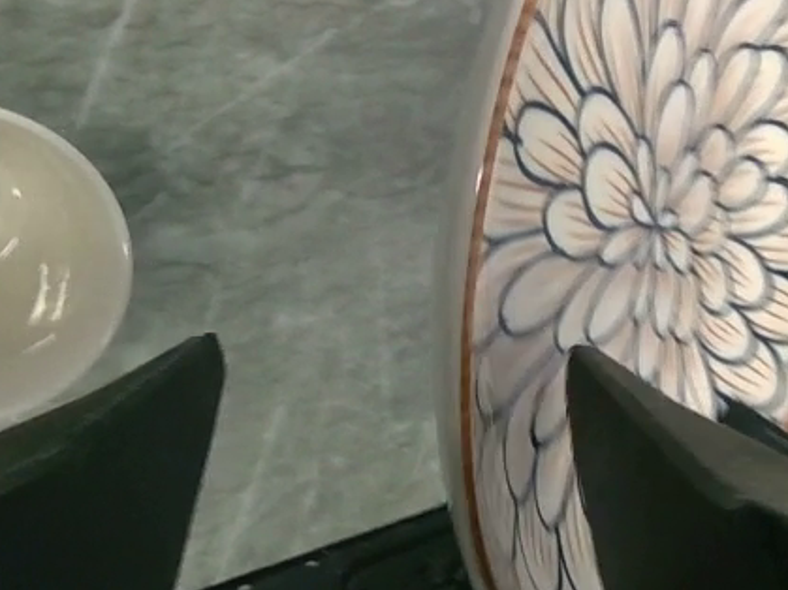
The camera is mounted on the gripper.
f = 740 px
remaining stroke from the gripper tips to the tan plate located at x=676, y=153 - 5.7 centimeters.
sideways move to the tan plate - Right 6.8 centimeters.
